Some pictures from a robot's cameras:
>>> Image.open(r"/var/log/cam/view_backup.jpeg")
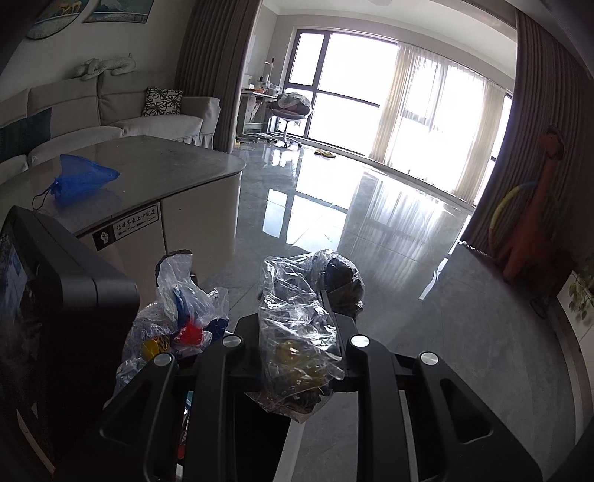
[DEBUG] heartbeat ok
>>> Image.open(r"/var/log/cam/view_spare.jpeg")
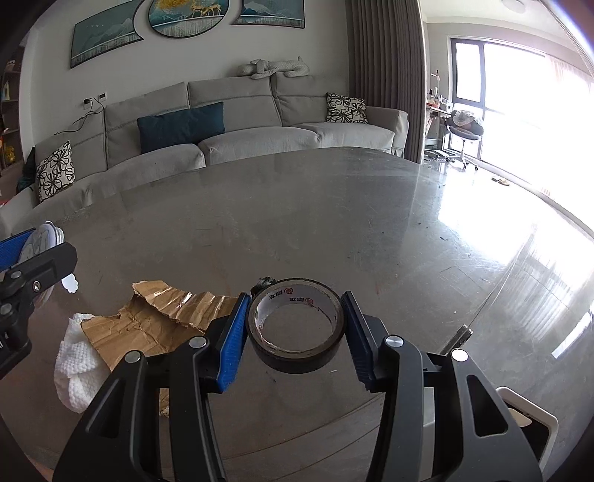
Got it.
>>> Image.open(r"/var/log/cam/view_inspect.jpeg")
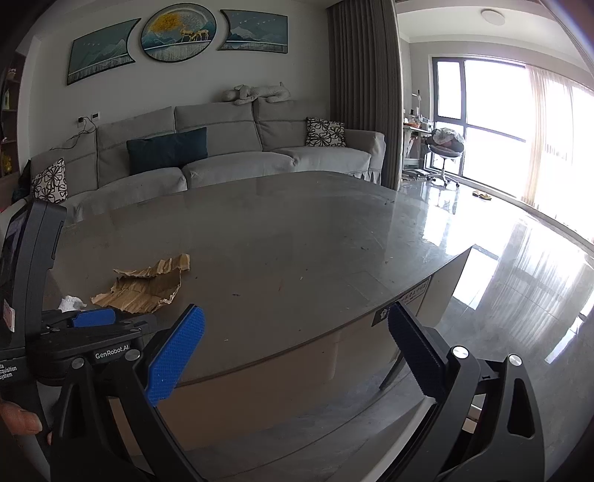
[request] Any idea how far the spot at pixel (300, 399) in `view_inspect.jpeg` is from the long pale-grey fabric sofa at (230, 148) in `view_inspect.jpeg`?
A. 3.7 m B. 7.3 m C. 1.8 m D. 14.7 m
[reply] C
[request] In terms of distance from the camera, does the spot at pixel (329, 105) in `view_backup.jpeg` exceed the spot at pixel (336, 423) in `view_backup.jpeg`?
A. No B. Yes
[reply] B
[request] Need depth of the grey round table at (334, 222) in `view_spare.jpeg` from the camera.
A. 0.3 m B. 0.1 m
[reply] A
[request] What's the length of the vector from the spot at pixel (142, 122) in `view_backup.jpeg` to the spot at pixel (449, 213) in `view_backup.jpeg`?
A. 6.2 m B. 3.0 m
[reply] B
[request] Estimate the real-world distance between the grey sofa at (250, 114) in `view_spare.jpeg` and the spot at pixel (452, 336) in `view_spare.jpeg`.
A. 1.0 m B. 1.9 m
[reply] B
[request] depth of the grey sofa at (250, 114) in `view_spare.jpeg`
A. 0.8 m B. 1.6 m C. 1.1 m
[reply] B
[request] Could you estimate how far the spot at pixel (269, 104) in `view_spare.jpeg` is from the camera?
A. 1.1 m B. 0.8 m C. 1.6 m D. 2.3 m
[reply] C
